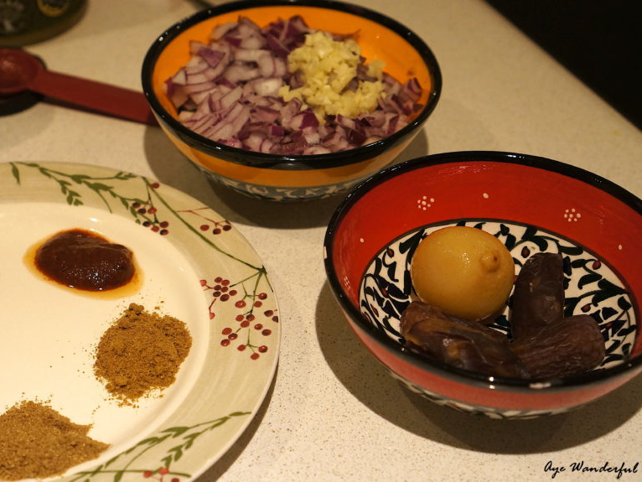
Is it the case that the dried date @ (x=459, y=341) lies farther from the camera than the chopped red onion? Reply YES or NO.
NO
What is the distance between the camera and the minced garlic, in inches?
21.9 inches
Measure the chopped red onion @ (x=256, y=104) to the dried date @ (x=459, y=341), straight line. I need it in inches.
6.9 inches
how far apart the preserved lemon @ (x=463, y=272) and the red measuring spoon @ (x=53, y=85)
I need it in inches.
10.6 inches
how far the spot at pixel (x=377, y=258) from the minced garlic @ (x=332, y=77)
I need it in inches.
4.4 inches
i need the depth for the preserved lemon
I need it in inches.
18.3 inches
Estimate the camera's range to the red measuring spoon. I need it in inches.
24.8 inches
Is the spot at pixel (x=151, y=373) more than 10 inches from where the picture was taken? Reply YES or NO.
YES
